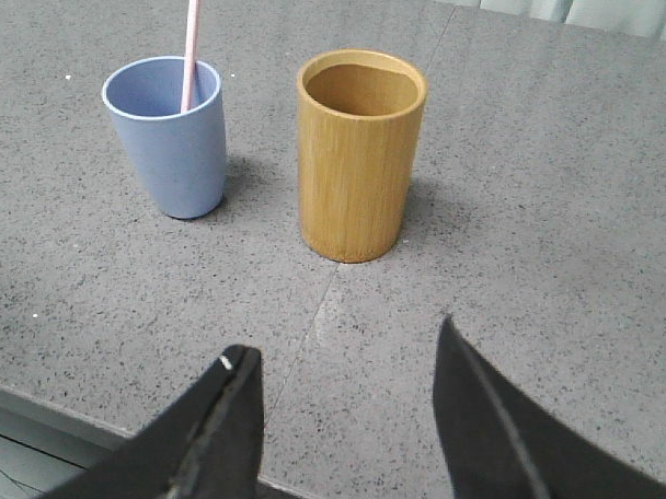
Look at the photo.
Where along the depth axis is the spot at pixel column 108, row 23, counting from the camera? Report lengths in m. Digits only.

0.645

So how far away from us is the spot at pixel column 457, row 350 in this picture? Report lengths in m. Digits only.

0.104

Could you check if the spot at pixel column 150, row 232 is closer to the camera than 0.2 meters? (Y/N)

N

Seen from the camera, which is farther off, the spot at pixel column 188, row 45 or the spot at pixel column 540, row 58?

spot at pixel column 540, row 58

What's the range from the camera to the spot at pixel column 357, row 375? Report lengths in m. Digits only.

0.346

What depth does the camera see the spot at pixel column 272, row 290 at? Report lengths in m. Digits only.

0.388

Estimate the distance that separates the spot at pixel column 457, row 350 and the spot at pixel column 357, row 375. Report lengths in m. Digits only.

0.249

